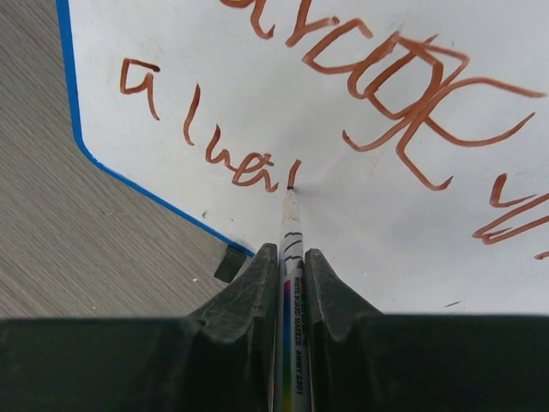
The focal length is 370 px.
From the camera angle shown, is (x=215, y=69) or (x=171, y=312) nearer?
(x=215, y=69)

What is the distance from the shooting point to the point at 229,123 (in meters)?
0.176

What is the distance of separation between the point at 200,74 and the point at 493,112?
0.117 meters

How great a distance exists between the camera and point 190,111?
18.1cm

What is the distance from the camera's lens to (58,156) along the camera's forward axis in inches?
10.58

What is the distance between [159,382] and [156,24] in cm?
15.5

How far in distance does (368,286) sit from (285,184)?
0.088 m

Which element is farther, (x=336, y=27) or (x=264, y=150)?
(x=264, y=150)

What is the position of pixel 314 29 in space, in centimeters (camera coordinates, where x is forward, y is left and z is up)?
(12.8, -1.4, 6.1)

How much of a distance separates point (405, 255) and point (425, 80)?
3.87 inches

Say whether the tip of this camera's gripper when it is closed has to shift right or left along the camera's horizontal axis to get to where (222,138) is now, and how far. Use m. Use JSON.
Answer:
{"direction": "left", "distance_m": 0.032}

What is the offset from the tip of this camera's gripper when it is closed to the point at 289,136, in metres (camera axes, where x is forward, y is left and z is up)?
(0.018, 0.000, 0.051)

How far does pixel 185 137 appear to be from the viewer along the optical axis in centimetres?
19.6

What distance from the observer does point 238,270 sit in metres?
0.249

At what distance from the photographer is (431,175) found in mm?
151

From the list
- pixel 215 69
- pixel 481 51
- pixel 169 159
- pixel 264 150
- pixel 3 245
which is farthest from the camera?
pixel 3 245

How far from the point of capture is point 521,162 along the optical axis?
130 mm

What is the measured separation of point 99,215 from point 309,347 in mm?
222

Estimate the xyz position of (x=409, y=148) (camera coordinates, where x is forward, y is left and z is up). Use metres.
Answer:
(0.146, -0.054, 0.023)

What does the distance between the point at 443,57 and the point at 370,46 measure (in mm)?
24

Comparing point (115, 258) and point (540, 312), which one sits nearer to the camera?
point (540, 312)

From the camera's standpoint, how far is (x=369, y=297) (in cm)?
23.5

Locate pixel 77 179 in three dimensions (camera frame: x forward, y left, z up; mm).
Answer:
(271, 139, 18)

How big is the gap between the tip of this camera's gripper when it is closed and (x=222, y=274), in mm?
115

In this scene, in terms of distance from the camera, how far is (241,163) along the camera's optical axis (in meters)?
0.193

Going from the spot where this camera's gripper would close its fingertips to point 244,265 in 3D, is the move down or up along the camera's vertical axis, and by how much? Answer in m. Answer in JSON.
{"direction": "down", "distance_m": 0.021}

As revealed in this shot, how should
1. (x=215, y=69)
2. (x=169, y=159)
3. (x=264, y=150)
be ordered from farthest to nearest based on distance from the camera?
(x=169, y=159) → (x=264, y=150) → (x=215, y=69)
